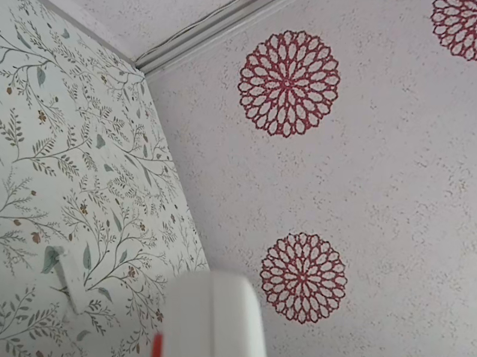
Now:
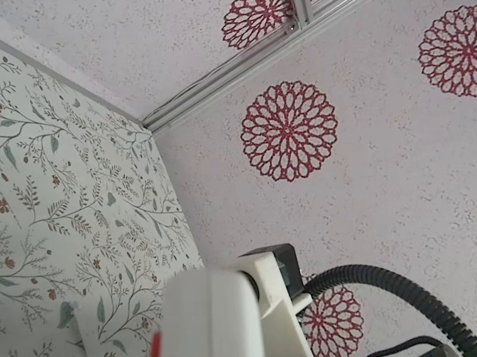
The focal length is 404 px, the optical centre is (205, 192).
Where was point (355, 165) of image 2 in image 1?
[354, 125]
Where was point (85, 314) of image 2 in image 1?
[71, 260]
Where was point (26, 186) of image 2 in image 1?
[9, 120]
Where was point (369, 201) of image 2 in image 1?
[364, 164]
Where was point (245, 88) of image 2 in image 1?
[246, 34]
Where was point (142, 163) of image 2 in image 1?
[134, 106]
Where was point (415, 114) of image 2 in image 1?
[421, 76]
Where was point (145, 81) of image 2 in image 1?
[140, 17]
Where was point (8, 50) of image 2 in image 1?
out of view
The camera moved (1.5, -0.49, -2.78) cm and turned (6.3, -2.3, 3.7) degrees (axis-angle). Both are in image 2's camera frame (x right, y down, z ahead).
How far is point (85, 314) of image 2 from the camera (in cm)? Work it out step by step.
Match in image 1: (71, 260)
Lens distortion: small, but non-square pixels can throw off triangulation
Estimated depth ≈ 45.4 cm
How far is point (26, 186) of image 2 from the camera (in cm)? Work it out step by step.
Match in image 1: (9, 120)
Lens distortion: small
With the camera's turn undone = (9, 120) rotated by (-6.3, 2.3, -3.7) degrees = (28, 178)
Shift in y = 178 - 186 = -8 px, too small to triangulate
Estimated depth ≈ 46.7 cm
